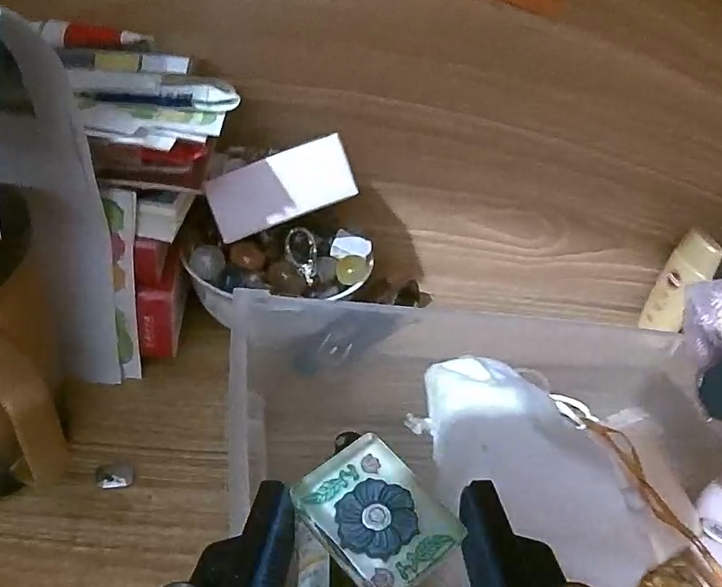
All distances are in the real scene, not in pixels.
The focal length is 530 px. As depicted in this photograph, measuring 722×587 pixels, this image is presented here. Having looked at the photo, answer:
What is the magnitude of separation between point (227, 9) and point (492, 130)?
181 mm

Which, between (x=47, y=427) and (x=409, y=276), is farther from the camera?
(x=409, y=276)

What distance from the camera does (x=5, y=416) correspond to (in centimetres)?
16.1

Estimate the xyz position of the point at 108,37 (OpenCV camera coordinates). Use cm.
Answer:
(-13.4, -14.1, 24.1)

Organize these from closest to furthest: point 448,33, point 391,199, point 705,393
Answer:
point 705,393 < point 448,33 < point 391,199

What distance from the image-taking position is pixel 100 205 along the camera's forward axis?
0.199m

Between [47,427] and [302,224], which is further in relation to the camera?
[302,224]

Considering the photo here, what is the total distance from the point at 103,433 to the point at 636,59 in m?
0.394

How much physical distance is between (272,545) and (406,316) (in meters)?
0.148

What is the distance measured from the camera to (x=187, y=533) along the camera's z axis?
0.659 ft

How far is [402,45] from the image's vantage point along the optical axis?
11.51 inches

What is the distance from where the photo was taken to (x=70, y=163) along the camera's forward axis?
0.175 m

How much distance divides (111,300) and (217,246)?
61mm

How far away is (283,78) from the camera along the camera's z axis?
0.294 m

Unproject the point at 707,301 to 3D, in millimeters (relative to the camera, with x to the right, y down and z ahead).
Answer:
(113, -1, 149)

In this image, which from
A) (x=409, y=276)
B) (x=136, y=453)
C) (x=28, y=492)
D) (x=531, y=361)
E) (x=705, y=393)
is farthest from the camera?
(x=409, y=276)

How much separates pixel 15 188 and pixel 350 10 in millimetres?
199

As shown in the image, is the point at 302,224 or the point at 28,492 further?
the point at 302,224

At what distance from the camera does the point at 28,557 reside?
0.171 m

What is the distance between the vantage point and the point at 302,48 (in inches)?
11.25

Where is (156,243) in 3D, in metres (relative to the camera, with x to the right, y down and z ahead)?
(-0.091, -0.024, 0.227)

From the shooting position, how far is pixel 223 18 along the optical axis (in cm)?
26.7

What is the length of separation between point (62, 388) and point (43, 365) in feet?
0.240
